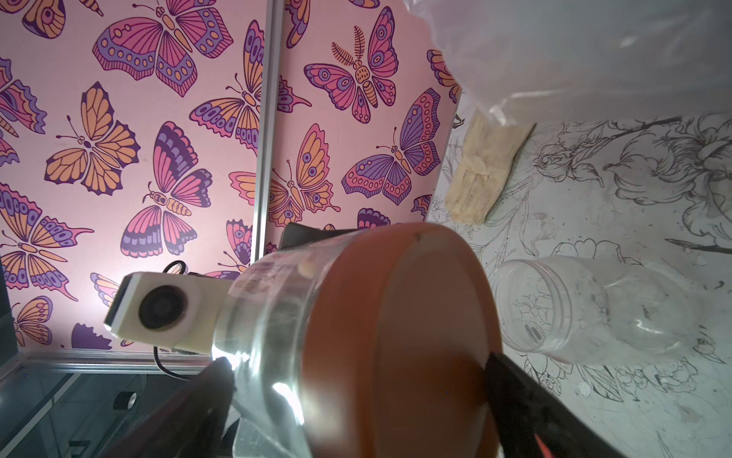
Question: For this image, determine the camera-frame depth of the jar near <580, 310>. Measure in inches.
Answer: About 6.6 inches.

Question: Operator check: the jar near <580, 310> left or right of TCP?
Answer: Right.

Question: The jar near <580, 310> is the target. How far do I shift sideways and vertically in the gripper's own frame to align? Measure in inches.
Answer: Right 5.7 inches / down 1.4 inches.

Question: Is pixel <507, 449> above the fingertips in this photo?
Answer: No.

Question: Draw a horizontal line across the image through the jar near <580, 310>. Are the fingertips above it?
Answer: No.

